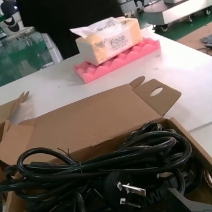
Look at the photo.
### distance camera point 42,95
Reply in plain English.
The range from the camera to point 42,95 is 653 mm.

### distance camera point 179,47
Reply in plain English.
The range from the camera to point 179,47 is 608 mm.

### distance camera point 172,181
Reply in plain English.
The range from the camera to point 172,181 is 264 mm.

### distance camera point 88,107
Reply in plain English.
The range from the camera to point 88,107 is 485 mm.

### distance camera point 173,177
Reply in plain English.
The range from the camera to point 173,177 is 266 mm.

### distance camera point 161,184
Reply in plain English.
The range from the camera to point 161,184 is 264 mm.

